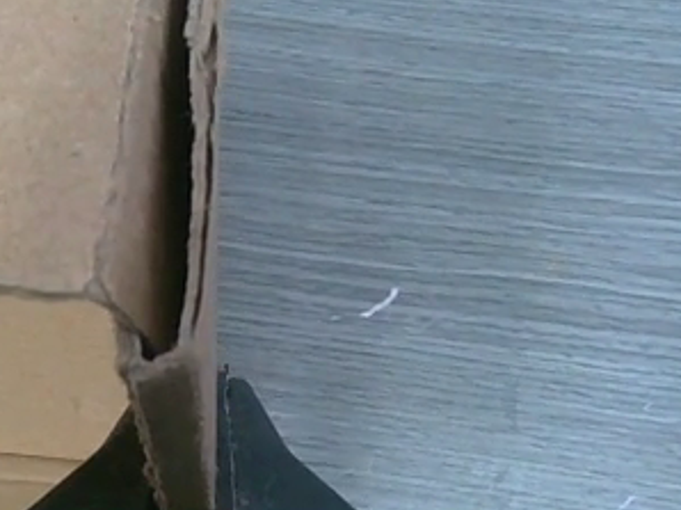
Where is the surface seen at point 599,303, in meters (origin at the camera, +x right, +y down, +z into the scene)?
(0.069, 0.013, 0.254)

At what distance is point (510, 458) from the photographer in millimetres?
247

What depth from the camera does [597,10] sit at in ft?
0.866

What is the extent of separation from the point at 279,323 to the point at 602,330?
0.086 metres

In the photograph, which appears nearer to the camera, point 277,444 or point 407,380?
point 277,444

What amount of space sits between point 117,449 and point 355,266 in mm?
150

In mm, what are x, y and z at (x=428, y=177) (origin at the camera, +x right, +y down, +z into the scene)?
(23, -21, 254)

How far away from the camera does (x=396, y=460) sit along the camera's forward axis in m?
0.244

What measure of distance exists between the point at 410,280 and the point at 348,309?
0.019 m

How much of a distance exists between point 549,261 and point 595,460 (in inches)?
2.13

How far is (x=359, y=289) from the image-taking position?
0.817 ft

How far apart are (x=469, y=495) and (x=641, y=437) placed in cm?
4.8

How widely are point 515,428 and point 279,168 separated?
9.5 cm

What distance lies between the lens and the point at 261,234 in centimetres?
24.9

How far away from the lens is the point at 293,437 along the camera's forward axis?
24.3cm

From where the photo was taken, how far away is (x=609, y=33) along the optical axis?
0.865 ft

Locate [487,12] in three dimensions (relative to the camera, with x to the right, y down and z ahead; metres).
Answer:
(0.040, -0.068, 0.262)

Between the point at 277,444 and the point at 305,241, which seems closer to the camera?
the point at 277,444

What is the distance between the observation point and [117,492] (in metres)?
0.090

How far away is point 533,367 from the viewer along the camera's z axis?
25.0cm
